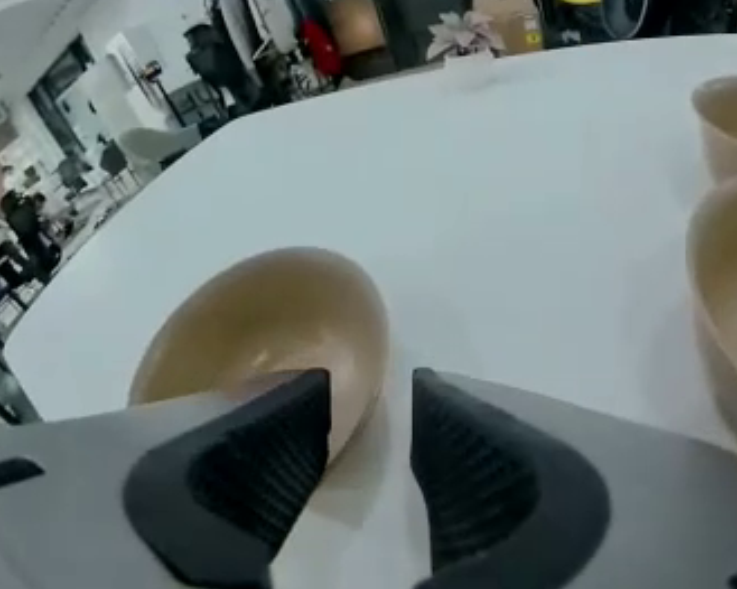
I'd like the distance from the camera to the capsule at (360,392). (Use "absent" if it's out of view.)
absent
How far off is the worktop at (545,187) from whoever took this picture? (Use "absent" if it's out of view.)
It's 23.0 cm away.
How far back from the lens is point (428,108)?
The depth is 36.1 cm.
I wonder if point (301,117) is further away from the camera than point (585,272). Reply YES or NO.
YES.
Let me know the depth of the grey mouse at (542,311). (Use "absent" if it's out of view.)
absent
